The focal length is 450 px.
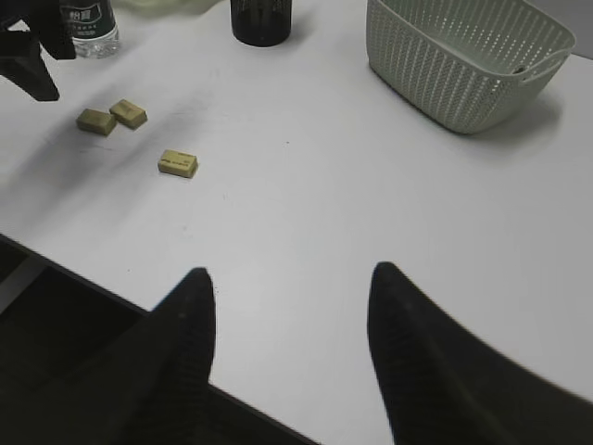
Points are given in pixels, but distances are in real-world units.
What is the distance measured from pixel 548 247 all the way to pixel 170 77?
43.6 cm

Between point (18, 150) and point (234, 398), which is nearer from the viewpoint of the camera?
point (234, 398)

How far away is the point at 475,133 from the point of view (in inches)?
19.83

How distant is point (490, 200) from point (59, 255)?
39.4 centimetres

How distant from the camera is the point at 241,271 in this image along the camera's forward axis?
15.05 inches

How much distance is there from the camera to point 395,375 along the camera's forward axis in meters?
0.100

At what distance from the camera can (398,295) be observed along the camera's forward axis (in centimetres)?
9.9

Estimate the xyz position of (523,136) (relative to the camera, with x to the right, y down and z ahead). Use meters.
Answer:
(0.247, -0.076, 0.505)

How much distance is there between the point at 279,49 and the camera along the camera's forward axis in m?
0.582

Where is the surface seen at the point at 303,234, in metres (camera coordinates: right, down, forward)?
(0.004, 0.025, 0.408)

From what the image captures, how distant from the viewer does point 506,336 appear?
14.12 inches

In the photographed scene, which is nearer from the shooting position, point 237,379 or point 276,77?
point 237,379

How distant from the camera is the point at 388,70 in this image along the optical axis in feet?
1.731

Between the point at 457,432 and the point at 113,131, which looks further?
the point at 113,131

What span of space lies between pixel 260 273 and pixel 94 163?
0.205 meters

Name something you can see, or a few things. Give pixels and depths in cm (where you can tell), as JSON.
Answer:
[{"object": "basket", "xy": [463, 56]}, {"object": "pen holder", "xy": [261, 20], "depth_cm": 56.0}, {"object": "water bottle", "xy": [88, 23]}]

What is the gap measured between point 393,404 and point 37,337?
46.94 inches

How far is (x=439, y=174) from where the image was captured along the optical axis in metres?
0.463
